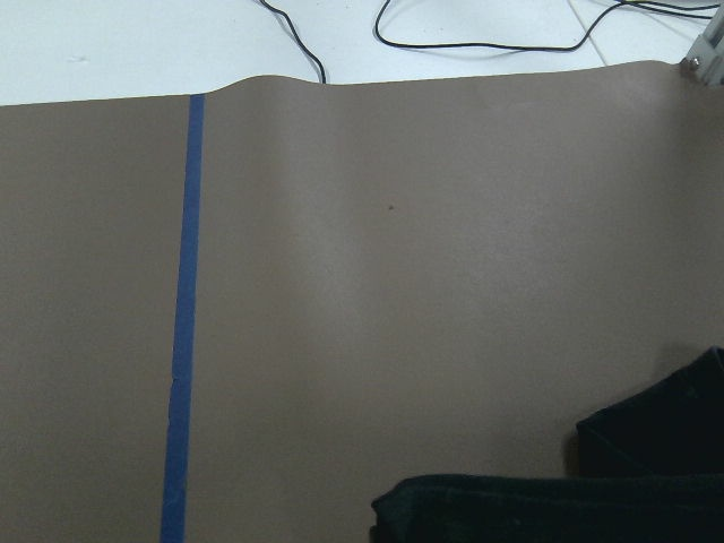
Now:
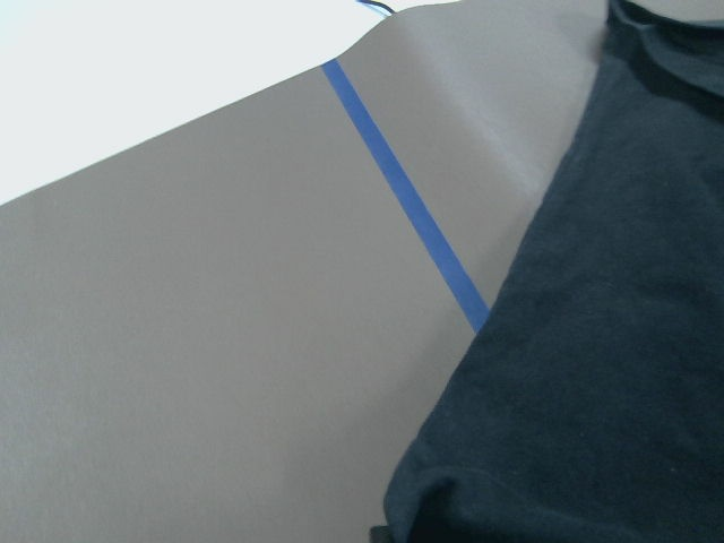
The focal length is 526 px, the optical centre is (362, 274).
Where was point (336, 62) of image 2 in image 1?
[203, 98]
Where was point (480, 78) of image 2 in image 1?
[302, 148]
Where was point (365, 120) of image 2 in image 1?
[198, 149]
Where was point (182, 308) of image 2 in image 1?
out of view
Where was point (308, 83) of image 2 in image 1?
[173, 103]
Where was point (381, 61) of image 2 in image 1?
[238, 107]
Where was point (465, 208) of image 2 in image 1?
[228, 246]
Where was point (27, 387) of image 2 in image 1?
out of view
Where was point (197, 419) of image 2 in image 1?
out of view
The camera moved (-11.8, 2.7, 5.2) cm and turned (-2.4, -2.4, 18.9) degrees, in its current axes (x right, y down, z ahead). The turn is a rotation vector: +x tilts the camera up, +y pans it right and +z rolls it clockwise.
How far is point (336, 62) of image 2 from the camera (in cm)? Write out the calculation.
Same point in image 1: (203, 98)
Lens distortion: small
Corrected for the turn = (203, 98) rotated by (2.4, 2.4, -18.9) degrees = (173, 134)
Parallax in x = 173 − 336 = -163 px
Pixels from centre = 173 − 362 = -189 px
Depth = (focal length × move right − pixels from centre × move ahead) / parallax = (526 × (-11.8) − (-189) × 5.2) / (-163) = (-6206.8 − (-982.8)) / (-163) = -5224 / (-163) = 32.0 cm
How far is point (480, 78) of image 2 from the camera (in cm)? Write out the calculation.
Same point in image 1: (302, 148)
Lens distortion: small
Corrected for the turn = (302, 148) rotated by (2.4, 2.4, -18.9) degrees = (282, 148)
Parallax in x = 282 − 480 = -198 px
Pixels from centre = 282 − 362 = -80 px
Depth = (focal length × move right − pixels from centre × move ahead) / parallax = (526 × (-11.8) − (-80) × 5.2) / (-198) = (-6206.8 − (-416)) / (-198) = -5790.8 / (-198) = 29.2 cm
